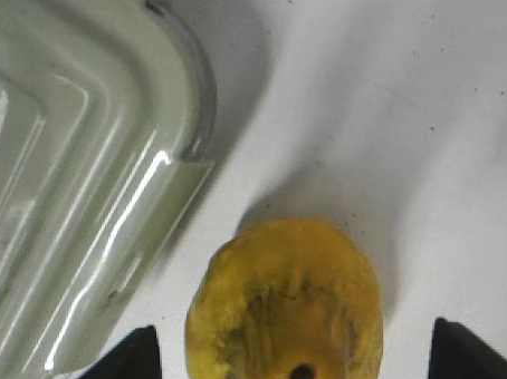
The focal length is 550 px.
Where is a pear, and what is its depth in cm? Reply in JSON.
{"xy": [286, 322], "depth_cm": 13.7}
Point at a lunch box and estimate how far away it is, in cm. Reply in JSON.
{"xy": [40, 166], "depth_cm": 15.2}
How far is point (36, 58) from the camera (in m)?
0.146
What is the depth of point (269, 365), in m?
0.129
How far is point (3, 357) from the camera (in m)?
0.171
